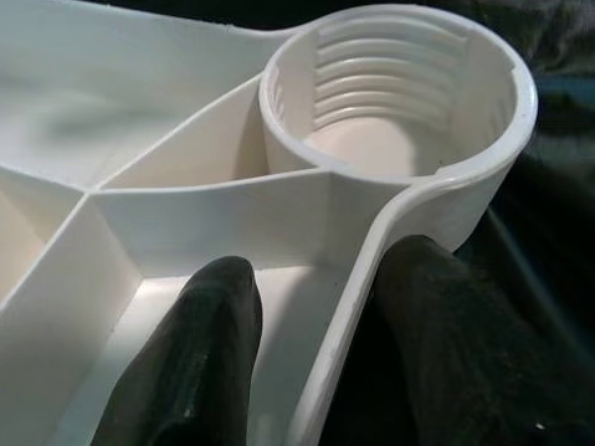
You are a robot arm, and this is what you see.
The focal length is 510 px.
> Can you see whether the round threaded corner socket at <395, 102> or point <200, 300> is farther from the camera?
That's the round threaded corner socket at <395, 102>.
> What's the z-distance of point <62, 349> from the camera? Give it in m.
About 0.108 m.
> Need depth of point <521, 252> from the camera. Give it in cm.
Looks like 12.4 cm.
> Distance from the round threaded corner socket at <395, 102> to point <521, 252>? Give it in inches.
I get 2.0 in.
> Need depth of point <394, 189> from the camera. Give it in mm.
Depth: 95 mm.
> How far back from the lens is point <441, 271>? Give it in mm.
I'd estimate 81 mm.
